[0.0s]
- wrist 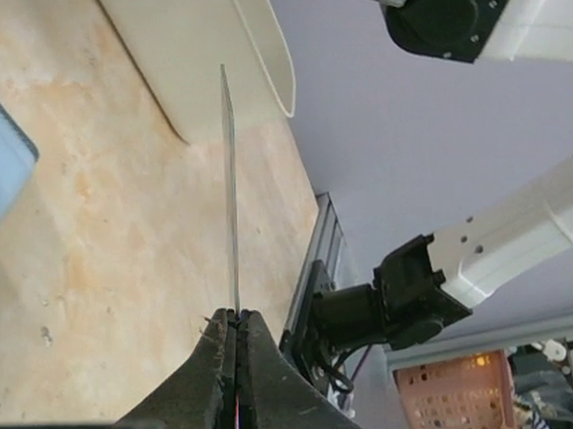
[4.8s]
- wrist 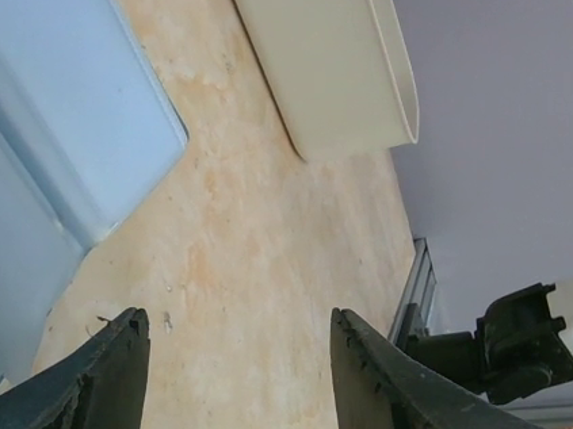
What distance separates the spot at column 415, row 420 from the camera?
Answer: 80mm
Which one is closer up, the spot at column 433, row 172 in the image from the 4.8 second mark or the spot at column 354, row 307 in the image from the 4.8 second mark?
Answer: the spot at column 354, row 307 in the image from the 4.8 second mark
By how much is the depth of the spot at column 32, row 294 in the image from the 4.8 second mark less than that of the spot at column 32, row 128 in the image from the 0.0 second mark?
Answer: 111mm
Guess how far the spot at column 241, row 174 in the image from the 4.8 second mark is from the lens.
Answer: 331mm
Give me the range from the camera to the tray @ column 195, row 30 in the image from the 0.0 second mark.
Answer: 364mm
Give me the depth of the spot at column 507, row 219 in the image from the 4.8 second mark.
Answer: 844mm
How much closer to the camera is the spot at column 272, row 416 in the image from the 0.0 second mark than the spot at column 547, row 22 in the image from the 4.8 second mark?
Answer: 679mm
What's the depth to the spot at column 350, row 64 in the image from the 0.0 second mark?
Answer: 827mm
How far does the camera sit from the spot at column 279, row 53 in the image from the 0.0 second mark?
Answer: 471mm
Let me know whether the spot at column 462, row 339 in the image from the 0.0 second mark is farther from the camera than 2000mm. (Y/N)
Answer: N
